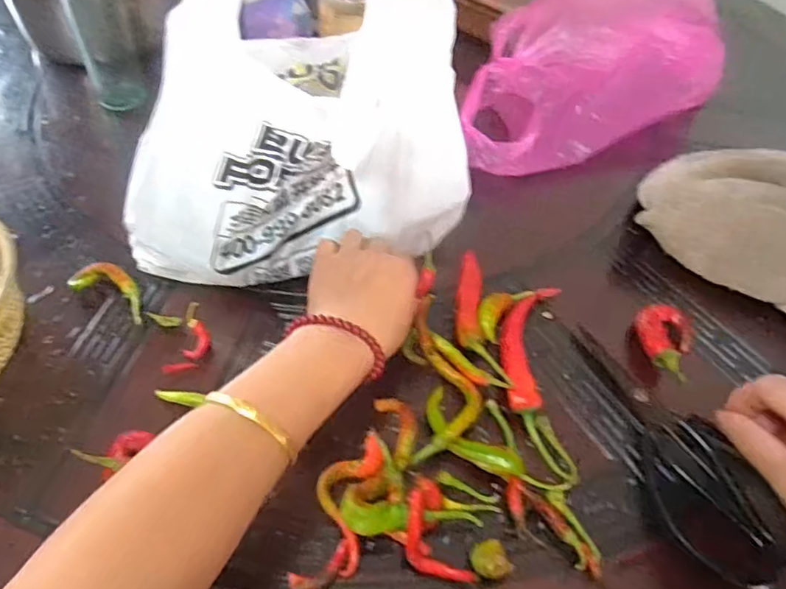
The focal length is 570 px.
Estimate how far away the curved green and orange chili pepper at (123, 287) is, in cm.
46.4
